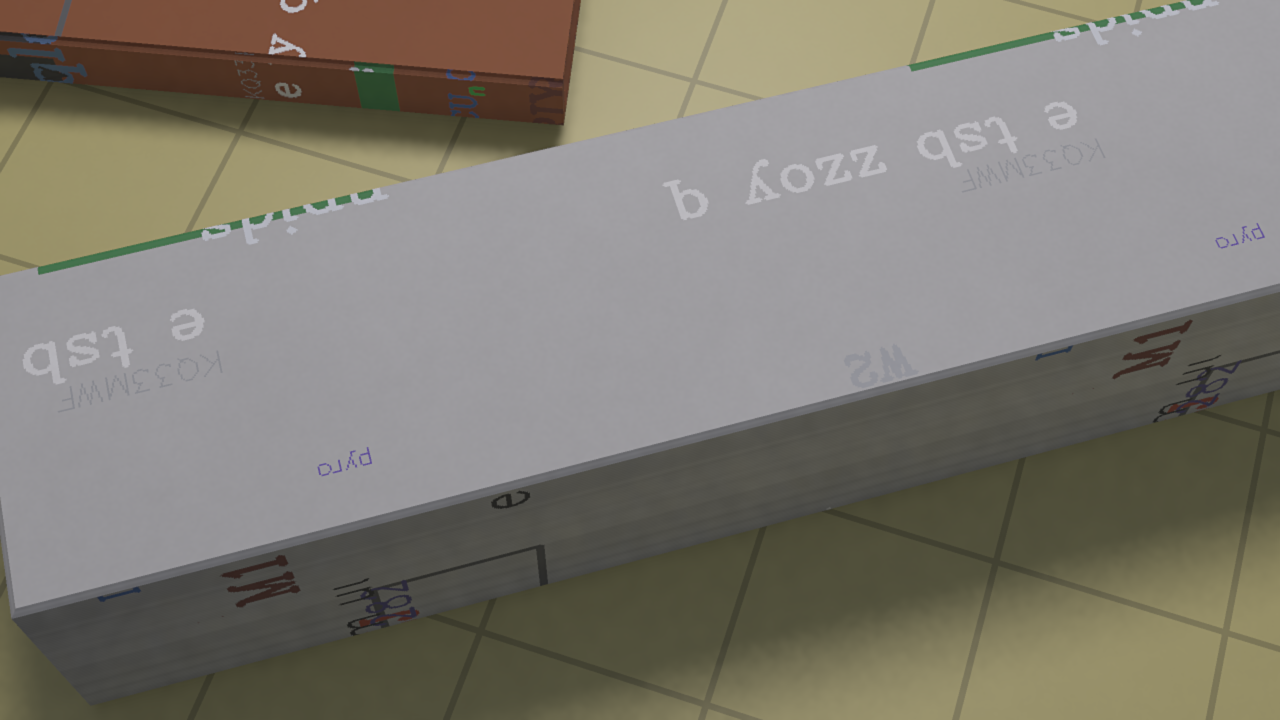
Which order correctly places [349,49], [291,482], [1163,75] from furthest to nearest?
1. [349,49]
2. [1163,75]
3. [291,482]

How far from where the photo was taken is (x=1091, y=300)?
230mm

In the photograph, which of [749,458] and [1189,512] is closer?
[749,458]

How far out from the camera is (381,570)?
0.229 m

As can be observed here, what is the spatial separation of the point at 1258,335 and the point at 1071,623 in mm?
47

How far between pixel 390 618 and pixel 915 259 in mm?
85

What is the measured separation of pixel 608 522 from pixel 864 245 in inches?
1.93

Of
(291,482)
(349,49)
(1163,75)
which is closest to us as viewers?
(291,482)

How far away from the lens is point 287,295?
0.229 meters

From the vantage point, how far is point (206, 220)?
277mm

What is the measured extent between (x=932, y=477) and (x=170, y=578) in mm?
106

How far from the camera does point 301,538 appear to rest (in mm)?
214

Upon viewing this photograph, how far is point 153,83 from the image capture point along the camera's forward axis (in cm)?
28.5

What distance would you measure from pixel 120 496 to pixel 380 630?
0.151 ft

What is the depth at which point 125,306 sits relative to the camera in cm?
22.8

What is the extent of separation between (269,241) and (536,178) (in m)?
0.036

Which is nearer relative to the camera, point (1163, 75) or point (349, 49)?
point (1163, 75)

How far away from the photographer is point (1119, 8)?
0.298 metres

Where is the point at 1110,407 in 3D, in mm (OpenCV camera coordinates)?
(66, 7, 252)

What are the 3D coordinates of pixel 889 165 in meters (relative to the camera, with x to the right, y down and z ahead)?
(0.033, -0.026, 0.239)

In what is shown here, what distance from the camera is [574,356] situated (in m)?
0.226

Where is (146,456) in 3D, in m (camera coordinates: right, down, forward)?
(-0.060, 0.012, 0.219)
